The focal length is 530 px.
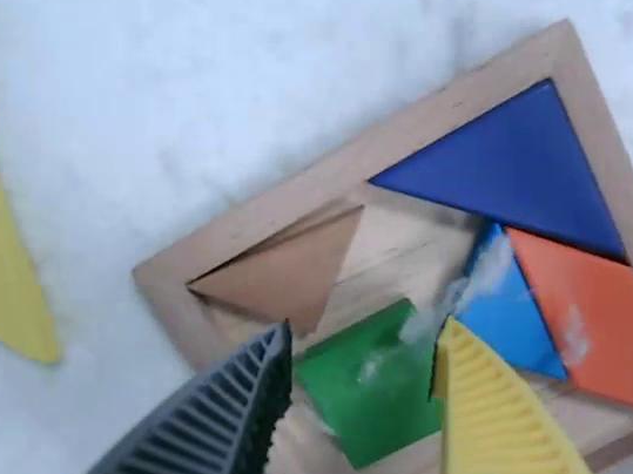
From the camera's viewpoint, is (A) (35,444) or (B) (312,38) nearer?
(B) (312,38)

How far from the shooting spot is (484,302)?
134 mm

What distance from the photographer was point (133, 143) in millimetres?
136

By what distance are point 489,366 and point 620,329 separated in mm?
49

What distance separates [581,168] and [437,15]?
0.166ft

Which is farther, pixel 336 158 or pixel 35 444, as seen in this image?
pixel 35 444

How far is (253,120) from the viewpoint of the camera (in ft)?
0.442

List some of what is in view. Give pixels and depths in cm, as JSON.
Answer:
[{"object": "dark blue triangle", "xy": [511, 166], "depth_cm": 12.7}, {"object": "light blue triangle", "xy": [505, 311], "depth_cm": 13.4}, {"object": "green square", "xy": [364, 390], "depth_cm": 13.7}]

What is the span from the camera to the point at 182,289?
13.6 cm

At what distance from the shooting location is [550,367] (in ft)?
0.450

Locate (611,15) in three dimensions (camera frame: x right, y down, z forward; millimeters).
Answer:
(72, -54, 130)

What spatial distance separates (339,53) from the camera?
13.2 centimetres

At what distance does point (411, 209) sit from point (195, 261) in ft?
0.186

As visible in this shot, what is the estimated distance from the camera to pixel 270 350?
0.112 meters

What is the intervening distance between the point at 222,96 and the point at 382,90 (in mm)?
40

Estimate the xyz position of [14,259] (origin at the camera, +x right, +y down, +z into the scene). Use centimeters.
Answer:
(-7.6, 0.6, 13.5)

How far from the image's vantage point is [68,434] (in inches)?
5.97
